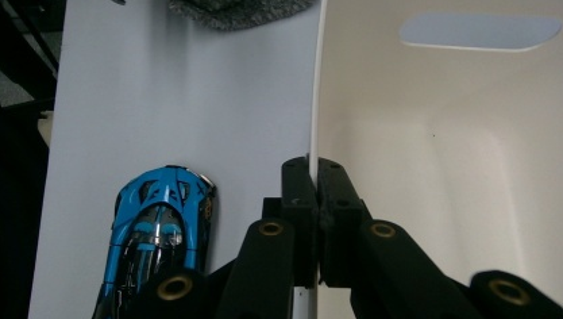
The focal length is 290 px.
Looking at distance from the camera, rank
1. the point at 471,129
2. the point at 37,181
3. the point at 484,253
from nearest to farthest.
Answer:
the point at 484,253 < the point at 471,129 < the point at 37,181

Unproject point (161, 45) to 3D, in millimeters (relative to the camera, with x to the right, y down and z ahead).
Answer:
(-116, -110, 281)

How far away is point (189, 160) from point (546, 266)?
274 mm

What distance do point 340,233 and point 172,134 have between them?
0.699 ft

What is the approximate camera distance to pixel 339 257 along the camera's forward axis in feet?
0.25

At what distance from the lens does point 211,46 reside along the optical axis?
0.917 ft

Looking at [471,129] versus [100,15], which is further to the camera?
[100,15]

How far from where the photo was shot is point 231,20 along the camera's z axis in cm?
27.2

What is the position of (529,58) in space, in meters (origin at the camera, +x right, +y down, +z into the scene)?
(0.162, -0.066, 0.191)

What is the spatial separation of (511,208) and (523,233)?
0.060ft

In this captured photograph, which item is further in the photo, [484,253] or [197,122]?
[197,122]

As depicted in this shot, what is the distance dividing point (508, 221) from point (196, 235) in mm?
231

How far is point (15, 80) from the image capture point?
46.2 cm

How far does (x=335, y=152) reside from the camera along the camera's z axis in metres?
0.23

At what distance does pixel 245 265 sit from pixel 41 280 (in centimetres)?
24.5

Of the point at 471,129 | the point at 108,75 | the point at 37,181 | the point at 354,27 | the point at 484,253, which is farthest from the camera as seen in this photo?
the point at 37,181

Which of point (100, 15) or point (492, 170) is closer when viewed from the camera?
point (492, 170)

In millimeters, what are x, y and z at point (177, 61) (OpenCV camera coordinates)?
(-98, -92, 275)

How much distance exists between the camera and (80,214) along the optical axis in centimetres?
23.3

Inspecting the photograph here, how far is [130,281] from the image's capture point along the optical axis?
19.5cm

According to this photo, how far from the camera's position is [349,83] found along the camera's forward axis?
21.0cm

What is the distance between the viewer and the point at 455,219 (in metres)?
0.22

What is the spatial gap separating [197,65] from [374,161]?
7.13 inches
